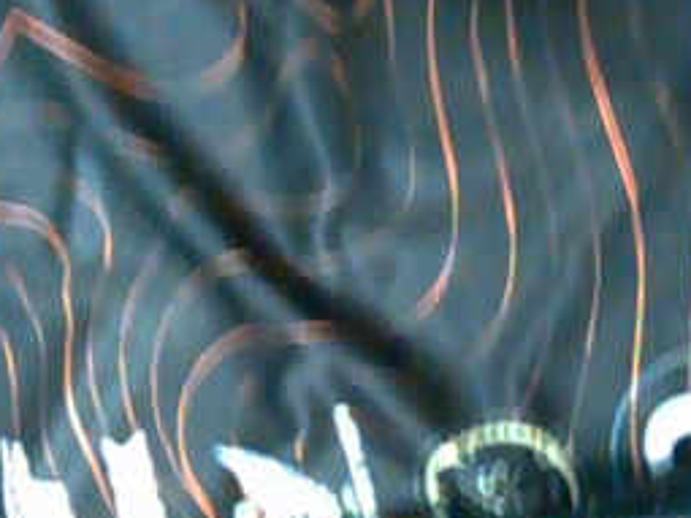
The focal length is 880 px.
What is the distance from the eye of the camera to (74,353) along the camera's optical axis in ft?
0.752

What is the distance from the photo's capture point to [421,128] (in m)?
0.207

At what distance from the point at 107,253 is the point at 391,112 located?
8.1 cm

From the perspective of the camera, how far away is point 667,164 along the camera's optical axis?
19.7 centimetres

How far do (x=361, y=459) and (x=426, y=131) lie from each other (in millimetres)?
81

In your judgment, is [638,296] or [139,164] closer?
[638,296]

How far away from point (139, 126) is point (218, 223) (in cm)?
3.1

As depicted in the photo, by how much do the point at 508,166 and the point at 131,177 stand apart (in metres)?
0.093

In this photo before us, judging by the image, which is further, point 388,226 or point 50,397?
point 50,397

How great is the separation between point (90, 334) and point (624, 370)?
133 millimetres

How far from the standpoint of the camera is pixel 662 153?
0.197m

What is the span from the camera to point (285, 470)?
0.220 m

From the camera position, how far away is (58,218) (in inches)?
8.94

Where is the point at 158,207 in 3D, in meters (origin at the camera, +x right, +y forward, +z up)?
(-0.047, 0.221, 0.013)

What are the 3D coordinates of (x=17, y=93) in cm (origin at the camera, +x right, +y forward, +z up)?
(-8.4, 22.7, 4.2)

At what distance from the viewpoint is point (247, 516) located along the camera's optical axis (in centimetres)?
22.3

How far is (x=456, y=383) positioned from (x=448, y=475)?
23 millimetres

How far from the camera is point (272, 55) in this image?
0.213 metres

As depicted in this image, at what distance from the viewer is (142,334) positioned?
225 millimetres

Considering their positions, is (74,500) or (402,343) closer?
(402,343)

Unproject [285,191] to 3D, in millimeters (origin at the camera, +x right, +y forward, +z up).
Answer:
(-14, 215, 16)
